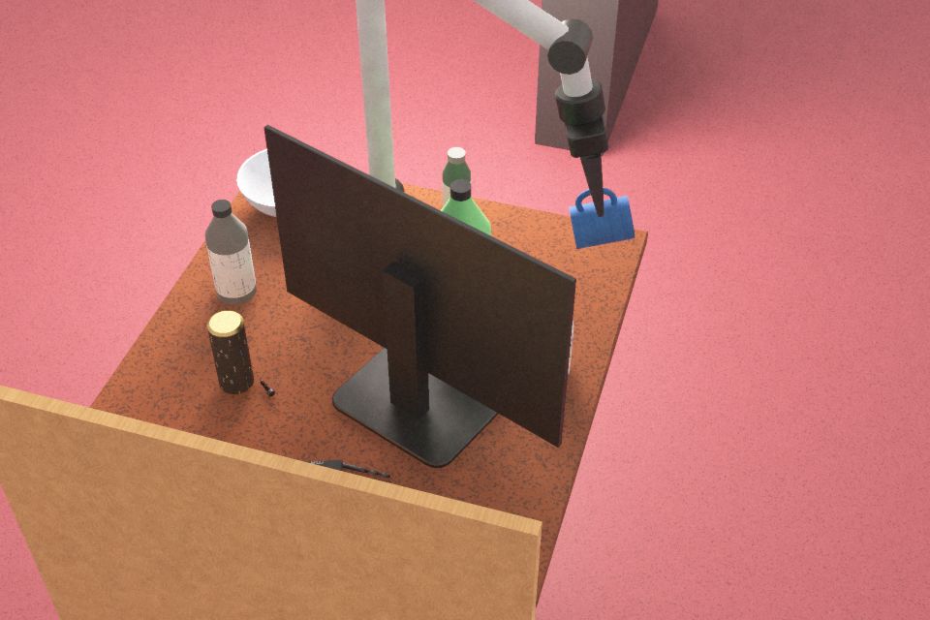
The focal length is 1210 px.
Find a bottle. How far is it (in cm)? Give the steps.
Position in the image: (230, 256)
Edge pixels: (209, 255), (249, 247)
Apparent size = √((249 − 209)² + (255 − 247)²) = 41 px
Physical size ≈ 6.3 cm
Distance from the camera = focal length × physical size / apparent size = 1210 × 6.3 / 41 = 185.9 cm
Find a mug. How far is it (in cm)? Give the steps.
Position in the image: (603, 226)
Edge pixels: (572, 221), (630, 210)
Apparent size = √((630 − 572)² + (221 − 210)²) = 59 px
Physical size ≈ 9.1 cm
Distance from the camera = focal length × physical size / apparent size = 1210 × 9.1 / 59 = 186.6 cm
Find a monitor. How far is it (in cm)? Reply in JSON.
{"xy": [422, 307], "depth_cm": 165.1}
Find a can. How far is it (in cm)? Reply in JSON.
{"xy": [231, 352], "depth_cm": 177.4}
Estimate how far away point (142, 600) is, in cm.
176.8
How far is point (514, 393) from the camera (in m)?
1.648
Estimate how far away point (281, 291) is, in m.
2.005
